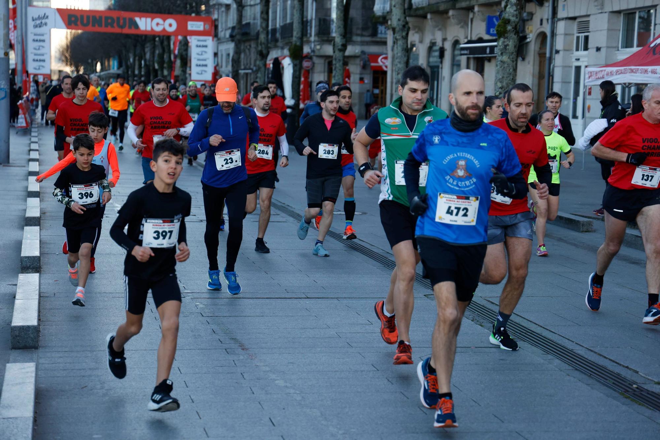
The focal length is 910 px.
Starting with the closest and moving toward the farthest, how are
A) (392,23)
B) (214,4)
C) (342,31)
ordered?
(392,23) → (342,31) → (214,4)

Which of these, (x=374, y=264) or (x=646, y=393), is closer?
(x=646, y=393)

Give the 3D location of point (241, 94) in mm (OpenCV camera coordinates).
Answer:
(-6431, -9044, 65625)

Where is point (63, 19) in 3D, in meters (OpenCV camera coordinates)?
(-11.19, -8.39, 38.09)

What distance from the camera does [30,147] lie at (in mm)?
24031

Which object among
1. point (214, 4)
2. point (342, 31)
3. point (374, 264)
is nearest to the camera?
point (374, 264)

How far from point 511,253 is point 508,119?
961 mm

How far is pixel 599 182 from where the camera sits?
18.8m

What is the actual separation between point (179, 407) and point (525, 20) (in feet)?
90.5

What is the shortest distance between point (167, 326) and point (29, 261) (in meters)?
4.14

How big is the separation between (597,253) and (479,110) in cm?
327

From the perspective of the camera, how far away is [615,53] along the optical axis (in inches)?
1017

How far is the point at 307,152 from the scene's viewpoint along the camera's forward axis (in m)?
10.2

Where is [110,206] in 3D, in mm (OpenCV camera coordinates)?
(-3252, -200, 13438)

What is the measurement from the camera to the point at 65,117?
10.7m

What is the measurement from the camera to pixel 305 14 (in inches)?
2340

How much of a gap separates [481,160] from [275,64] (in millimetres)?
24188

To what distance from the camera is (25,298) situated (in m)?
6.77

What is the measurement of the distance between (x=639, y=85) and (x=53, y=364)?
21162mm

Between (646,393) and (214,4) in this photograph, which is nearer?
(646,393)

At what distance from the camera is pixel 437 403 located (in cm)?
485

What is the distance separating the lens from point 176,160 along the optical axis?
4977 millimetres
